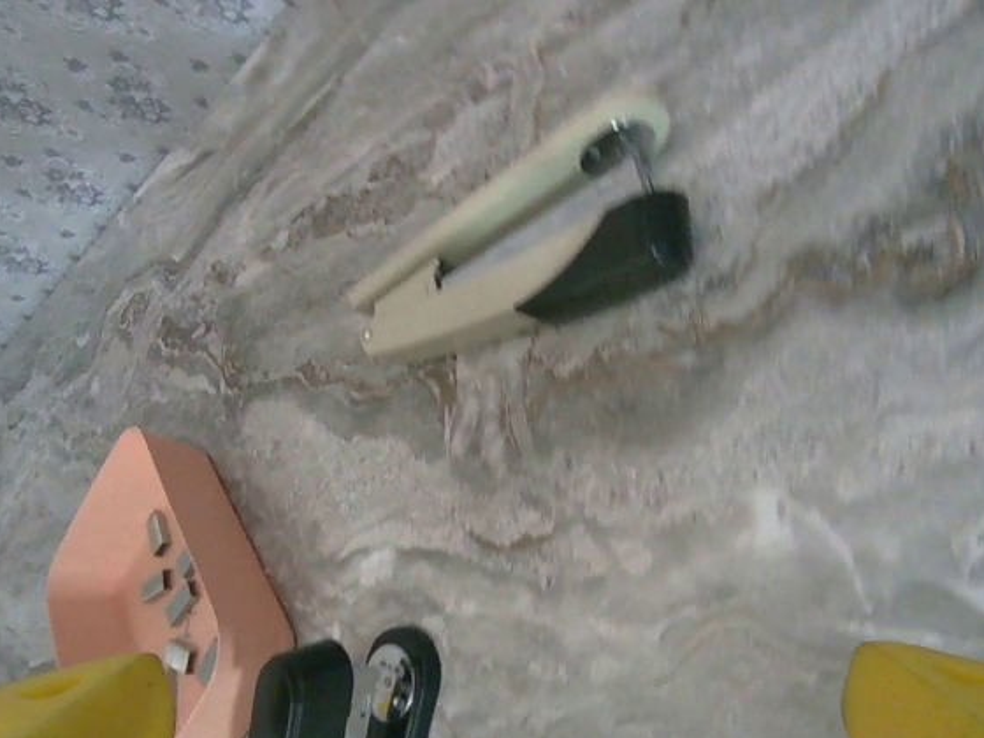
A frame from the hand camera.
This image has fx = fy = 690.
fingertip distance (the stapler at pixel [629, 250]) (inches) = 6.4
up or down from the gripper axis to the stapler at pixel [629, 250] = up
